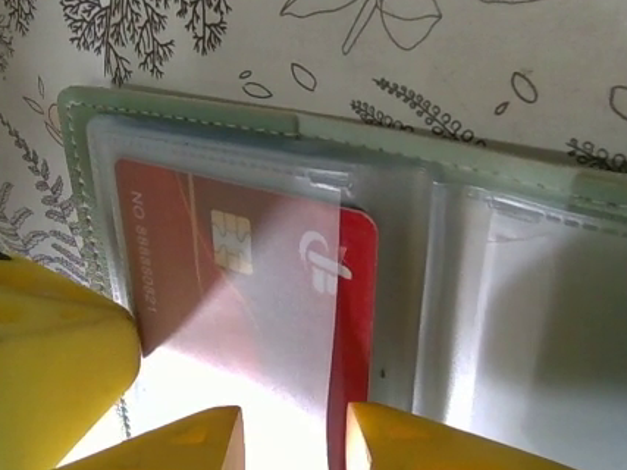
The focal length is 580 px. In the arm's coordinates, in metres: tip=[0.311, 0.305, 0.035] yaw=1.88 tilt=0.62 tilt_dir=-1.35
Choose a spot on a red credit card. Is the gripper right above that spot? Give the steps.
Red credit card: pixel (253, 279)
Going straight down, the gripper lands at: (326, 399)
Offset right in the picture: about -0.014 m
Offset up in the picture: about 0.020 m
Picture right, in the arm's axes = (cos(yaw), sin(yaw)) = (cos(1.88), sin(1.88)) = (-0.304, 0.953)
Picture up, in the arm's axes = (-sin(yaw), cos(yaw)) = (-0.953, -0.304)
Move = offset right * picture right + offset up * picture up = -0.014 * (-0.304, 0.953) + 0.020 * (-0.953, -0.304) = (-0.015, -0.019) m
Goal = tip + move = (0.311, 0.305) + (-0.015, -0.019) = (0.296, 0.286) m
Distance to move = sqrt((-0.015)^2 + (-0.019)^2) = 0.024 m
Lined up (within 0.02 m)? 0.024 >= 0.02, so no
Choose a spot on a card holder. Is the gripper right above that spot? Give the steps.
Card holder: pixel (564, 315)
Going straight down, the gripper lands at: (326, 399)
Offset right in the picture: about 0.033 m
Offset up in the picture: about 0.025 m
Picture right, in the arm's axes = (cos(yaw), sin(yaw)) = (cos(1.88), sin(1.88)) = (-0.304, 0.953)
Picture up, in the arm's axes = (-sin(yaw), cos(yaw)) = (-0.953, -0.304)
Move = offset right * picture right + offset up * picture up = 0.033 * (-0.304, 0.953) + 0.025 * (-0.953, -0.304) = (-0.034, 0.024) m
Goal = tip + move = (0.311, 0.305) + (-0.034, 0.024) = (0.277, 0.329) m
Distance to move = sqrt((-0.034)^2 + 0.024^2) = 0.042 m
Lined up (within 0.02 m)? 0.042 >= 0.02, so no
